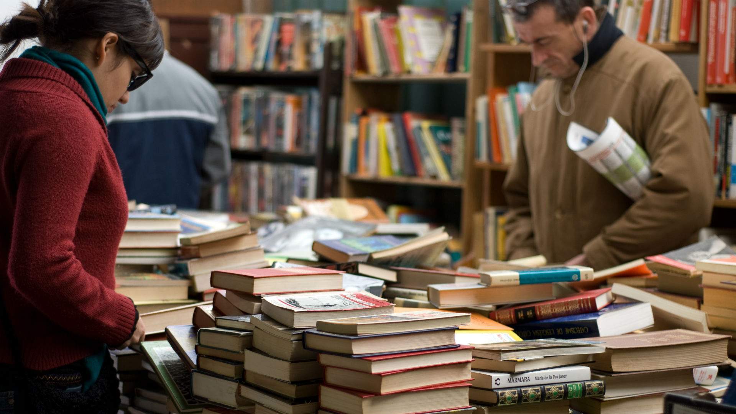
wondering how long the blue hardcover book at (589, 323) is
A: 0.22 metres
B: 0.42 metres
Answer: A
wondering how long the red hardcover book at (277, 279) is
A: 0.20 metres
B: 0.10 metres
Answer: A
Camera distance of the red hardcover book at (277, 279)?
A: 0.85 metres
B: 0.42 metres
C: 1.74 metres
Answer: C
I'd like to know the distance between the red hardcover book at (277, 279) and the blue hardcover book at (589, 323).
A: 0.50 metres
B: 1.45 metres
C: 0.85 metres
D: 2.47 metres
Answer: A
